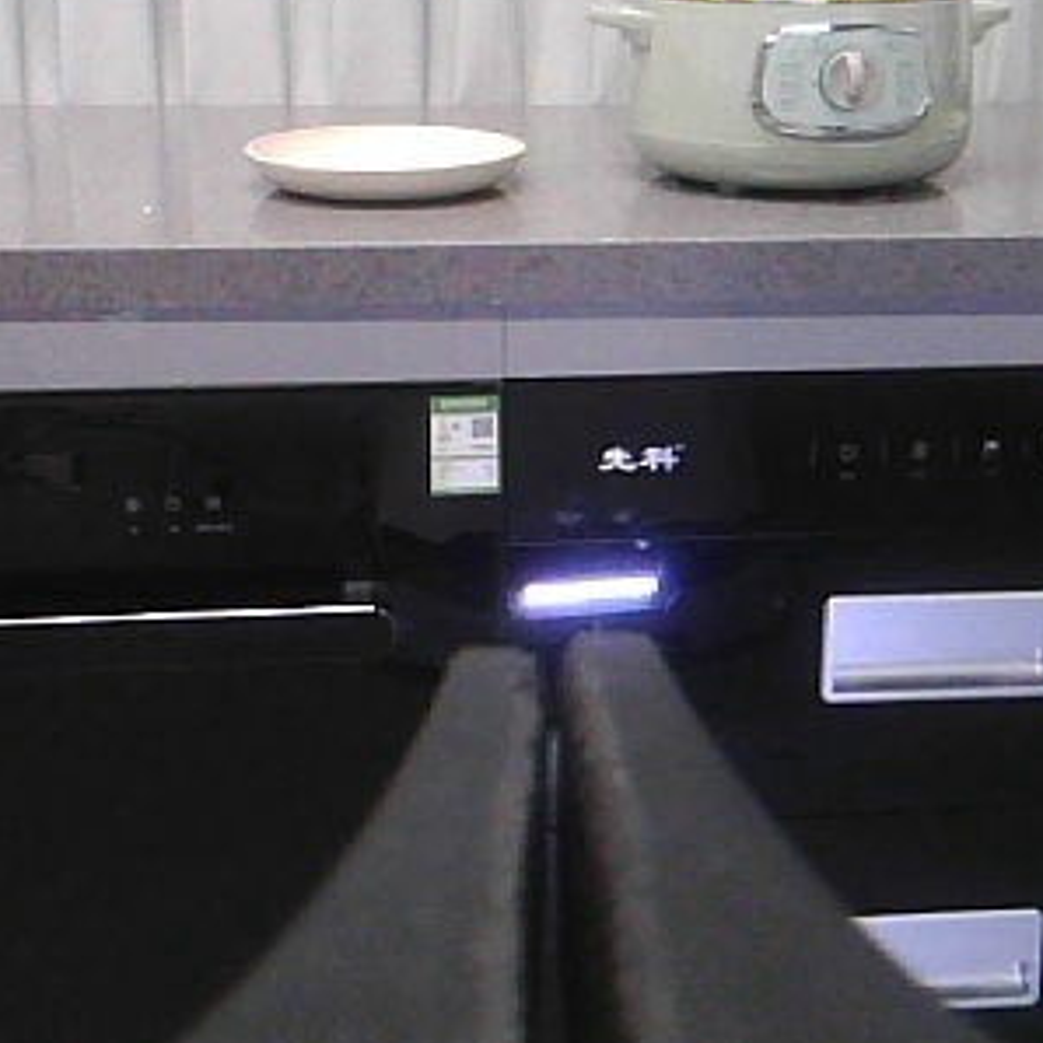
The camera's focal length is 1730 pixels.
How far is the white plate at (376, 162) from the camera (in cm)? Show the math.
True size ≈ 18.9 cm
Edge pixels: (250, 162), (519, 162)
Apparent size = 519 - 250 = 269 px
Depth = focal length × true size / apparent size = 1730 × 18.9 / 269 = 121.6 cm
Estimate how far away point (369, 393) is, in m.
1.036
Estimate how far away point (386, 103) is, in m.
1.664
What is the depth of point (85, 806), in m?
1.067
